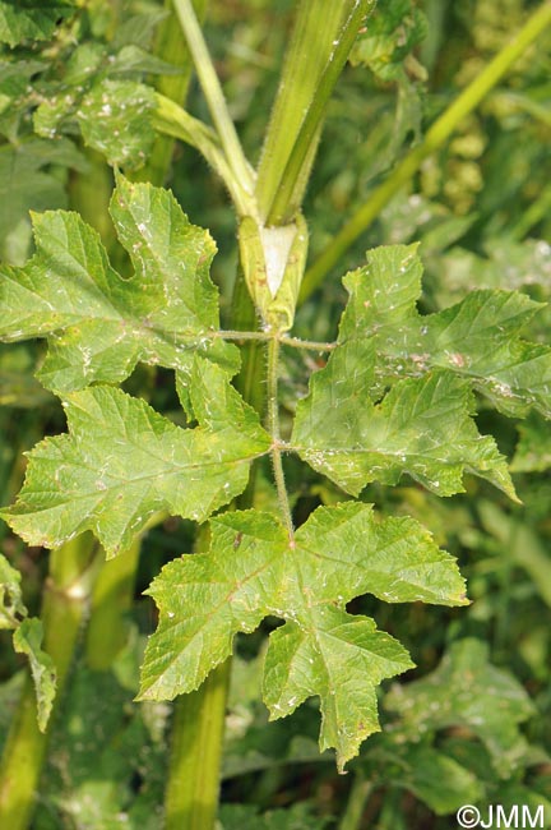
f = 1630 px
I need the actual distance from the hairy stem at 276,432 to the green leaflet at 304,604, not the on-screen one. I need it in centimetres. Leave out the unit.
6.9
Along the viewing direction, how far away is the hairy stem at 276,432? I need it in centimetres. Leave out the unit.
60.5
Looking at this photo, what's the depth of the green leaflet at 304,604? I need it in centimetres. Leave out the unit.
57.2
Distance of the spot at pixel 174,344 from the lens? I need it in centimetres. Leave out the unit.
61.4
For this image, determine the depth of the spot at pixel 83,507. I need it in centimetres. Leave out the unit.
57.8
